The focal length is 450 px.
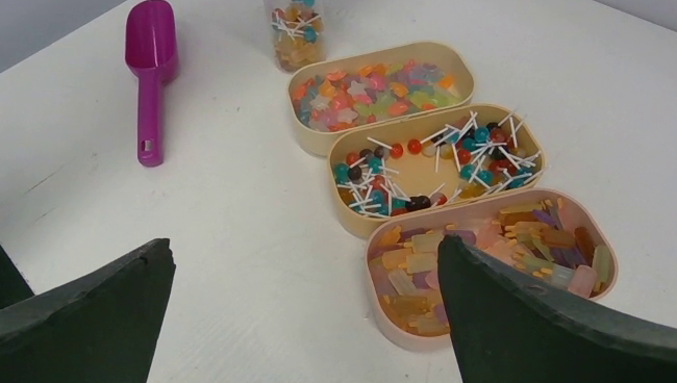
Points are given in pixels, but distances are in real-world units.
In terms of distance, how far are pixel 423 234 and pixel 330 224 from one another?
3.36 inches

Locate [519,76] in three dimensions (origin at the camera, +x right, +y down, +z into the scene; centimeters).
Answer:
(20.5, -13.1, 52.7)

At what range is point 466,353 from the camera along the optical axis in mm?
126

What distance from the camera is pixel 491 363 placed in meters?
0.110

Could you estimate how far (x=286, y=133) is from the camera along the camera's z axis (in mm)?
485

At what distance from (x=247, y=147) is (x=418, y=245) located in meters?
0.209

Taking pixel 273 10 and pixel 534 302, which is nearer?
pixel 534 302

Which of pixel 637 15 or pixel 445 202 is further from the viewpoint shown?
pixel 637 15

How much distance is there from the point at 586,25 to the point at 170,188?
533mm

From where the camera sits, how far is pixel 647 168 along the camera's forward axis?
453 millimetres

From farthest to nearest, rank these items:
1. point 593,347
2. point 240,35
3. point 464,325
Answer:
point 240,35, point 464,325, point 593,347

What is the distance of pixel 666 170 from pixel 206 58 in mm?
512

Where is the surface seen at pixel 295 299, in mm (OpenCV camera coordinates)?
(-37, 92, 382)

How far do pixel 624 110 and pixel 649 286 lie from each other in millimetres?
202

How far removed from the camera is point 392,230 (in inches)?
14.95

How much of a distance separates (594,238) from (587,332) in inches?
13.17

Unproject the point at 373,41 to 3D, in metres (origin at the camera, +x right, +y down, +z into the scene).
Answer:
(0.043, -0.188, 0.566)

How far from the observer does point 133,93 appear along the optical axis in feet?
1.722

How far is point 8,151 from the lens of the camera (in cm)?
47.9

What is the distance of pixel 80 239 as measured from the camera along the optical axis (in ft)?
1.365

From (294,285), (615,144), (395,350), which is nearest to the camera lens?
(395,350)

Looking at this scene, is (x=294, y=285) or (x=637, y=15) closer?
(x=294, y=285)

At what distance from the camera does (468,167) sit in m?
0.436
